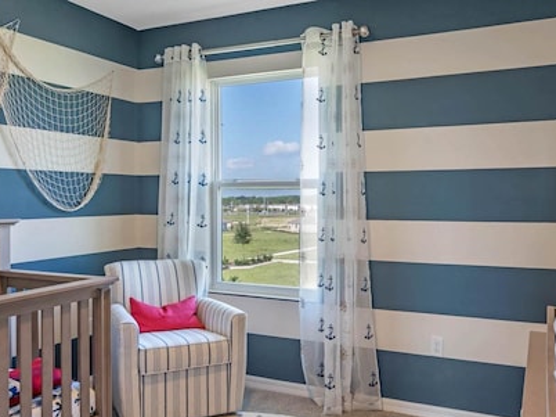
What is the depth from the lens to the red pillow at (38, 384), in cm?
242.6
